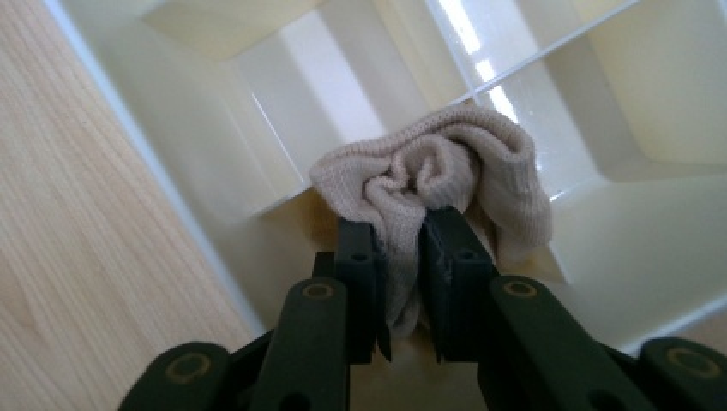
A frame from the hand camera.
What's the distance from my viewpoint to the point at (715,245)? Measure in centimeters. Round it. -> Roughly 15 cm from the viewpoint.
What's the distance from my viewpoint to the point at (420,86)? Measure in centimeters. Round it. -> Roughly 14 cm from the viewpoint.
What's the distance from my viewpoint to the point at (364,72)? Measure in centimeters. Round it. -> Roughly 14 cm from the viewpoint.
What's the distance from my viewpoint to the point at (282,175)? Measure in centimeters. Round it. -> Roughly 15 cm from the viewpoint.
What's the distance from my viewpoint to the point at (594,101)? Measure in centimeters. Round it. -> Roughly 14 cm from the viewpoint.
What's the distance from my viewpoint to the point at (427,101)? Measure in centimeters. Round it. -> Roughly 14 cm from the viewpoint.
